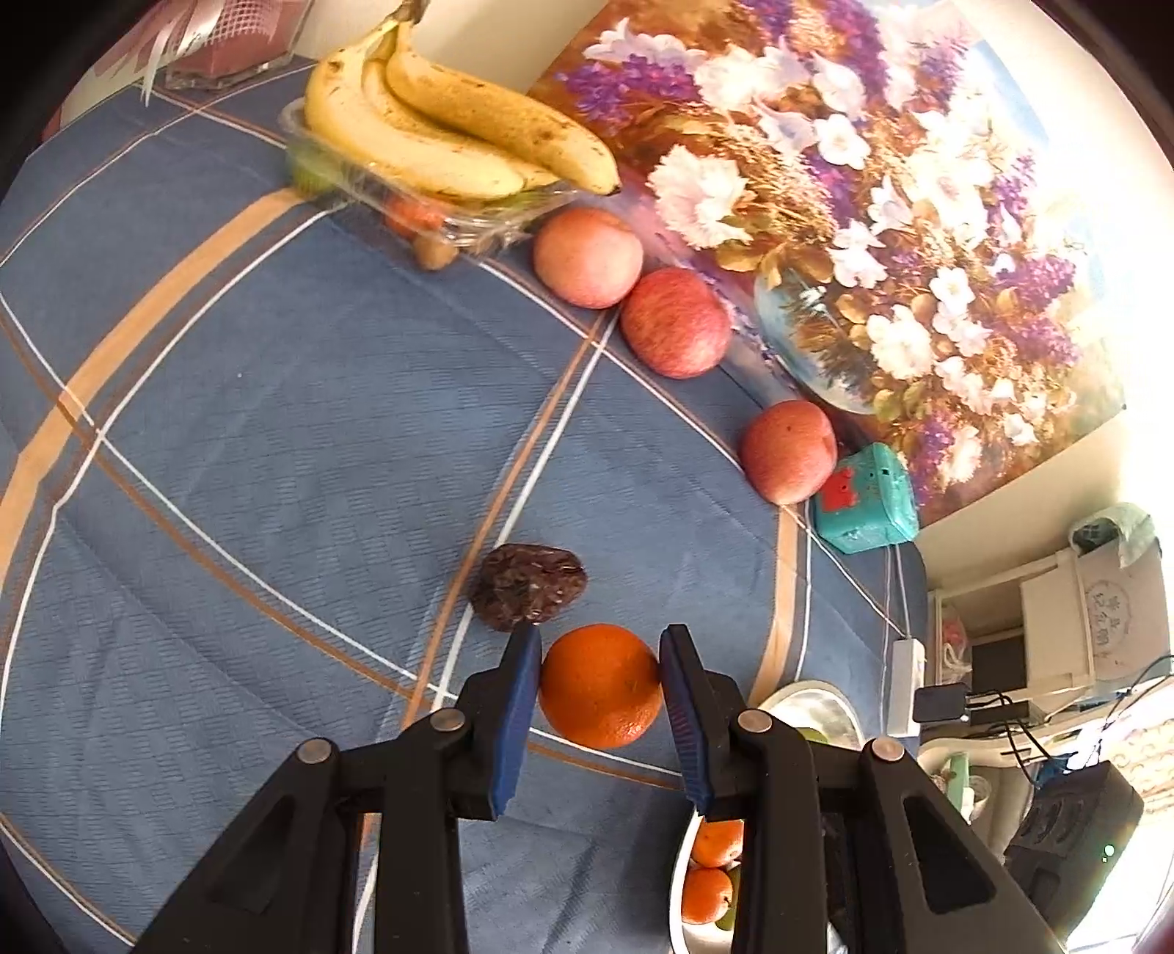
Which one is farther, camera-wise: the flower painting or the teal box?
teal box
How wide is the dark date, for grasping purposes? Measure in cm. Just the number.
3.6
